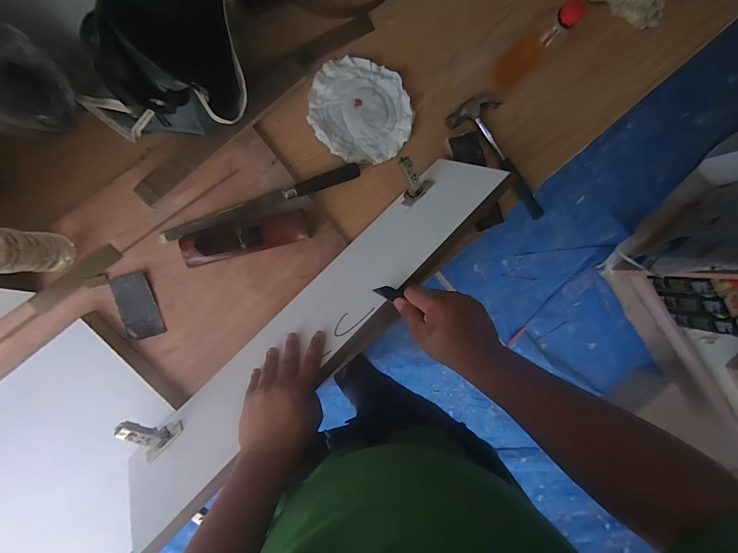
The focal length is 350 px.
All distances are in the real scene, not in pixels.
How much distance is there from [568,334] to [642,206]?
0.63 metres

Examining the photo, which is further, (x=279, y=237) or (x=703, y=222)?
(x=703, y=222)

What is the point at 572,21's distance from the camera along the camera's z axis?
1.574 feet

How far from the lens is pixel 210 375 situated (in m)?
0.54

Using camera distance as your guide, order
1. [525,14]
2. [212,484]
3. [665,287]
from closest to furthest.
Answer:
[212,484] < [525,14] < [665,287]

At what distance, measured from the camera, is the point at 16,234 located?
0.42 metres

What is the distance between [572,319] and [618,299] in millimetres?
267

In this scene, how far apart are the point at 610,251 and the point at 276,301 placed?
56.05 inches

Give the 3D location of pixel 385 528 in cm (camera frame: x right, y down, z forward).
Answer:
(1.2, 18.7, 25.6)

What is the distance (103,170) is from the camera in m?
0.53

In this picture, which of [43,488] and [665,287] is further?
[665,287]

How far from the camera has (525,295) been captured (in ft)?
4.39

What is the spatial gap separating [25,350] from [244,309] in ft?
1.04

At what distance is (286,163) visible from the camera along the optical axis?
1.881 ft

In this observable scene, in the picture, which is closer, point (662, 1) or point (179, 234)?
point (179, 234)

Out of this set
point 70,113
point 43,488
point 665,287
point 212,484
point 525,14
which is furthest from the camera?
point 665,287

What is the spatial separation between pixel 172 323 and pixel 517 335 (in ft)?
3.94

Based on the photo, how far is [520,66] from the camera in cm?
63.4

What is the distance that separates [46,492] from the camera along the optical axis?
55.2cm

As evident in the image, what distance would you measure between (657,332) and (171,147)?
1778 mm

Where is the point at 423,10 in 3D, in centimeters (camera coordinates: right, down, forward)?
(9.5, -46.2, 60.0)

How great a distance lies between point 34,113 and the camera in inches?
17.43

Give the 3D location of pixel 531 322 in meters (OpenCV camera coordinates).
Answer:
(0.634, 0.179, 1.346)
